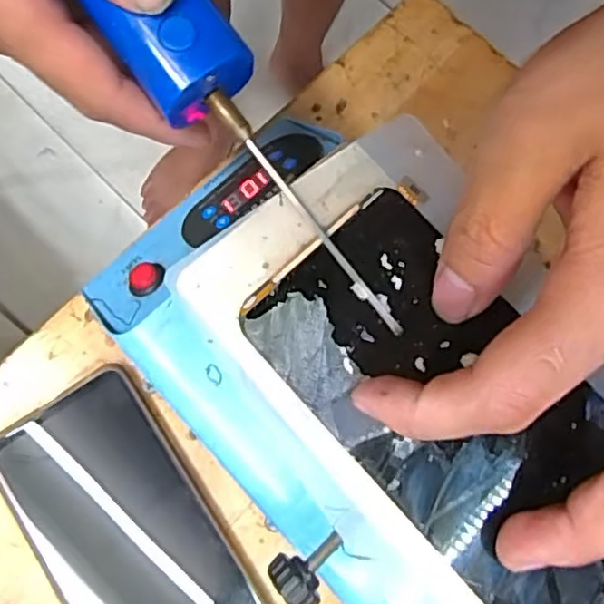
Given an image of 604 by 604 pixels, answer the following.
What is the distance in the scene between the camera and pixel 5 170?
1.043 meters

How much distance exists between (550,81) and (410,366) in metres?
0.095

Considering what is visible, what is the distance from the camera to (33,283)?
101.5 cm

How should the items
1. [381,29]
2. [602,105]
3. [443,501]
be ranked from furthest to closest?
[381,29], [443,501], [602,105]

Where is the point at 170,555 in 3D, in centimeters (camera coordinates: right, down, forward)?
(-6.1, 11.6, 31.3)

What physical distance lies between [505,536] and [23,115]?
1076 mm

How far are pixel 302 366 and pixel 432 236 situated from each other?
61mm

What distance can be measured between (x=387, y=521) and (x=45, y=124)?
3.395ft

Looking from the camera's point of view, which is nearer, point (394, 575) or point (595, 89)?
point (595, 89)

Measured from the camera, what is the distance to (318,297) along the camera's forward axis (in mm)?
213

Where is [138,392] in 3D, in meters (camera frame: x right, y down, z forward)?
(-0.083, 0.044, 0.331)

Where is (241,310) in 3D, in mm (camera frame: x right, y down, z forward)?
(-20, 2, 212)

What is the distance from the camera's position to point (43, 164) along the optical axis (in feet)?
3.466

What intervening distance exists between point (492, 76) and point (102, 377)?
0.278 m

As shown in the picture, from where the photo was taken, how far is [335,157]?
225 millimetres

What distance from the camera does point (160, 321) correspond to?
0.862 feet

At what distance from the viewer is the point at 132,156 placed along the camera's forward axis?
3.491 feet

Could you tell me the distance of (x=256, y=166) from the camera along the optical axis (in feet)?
0.997

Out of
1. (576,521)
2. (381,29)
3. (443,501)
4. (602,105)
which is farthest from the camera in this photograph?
(381,29)

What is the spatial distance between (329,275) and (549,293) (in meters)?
0.070

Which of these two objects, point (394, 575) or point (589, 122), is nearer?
point (589, 122)

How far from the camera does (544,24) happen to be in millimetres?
1163
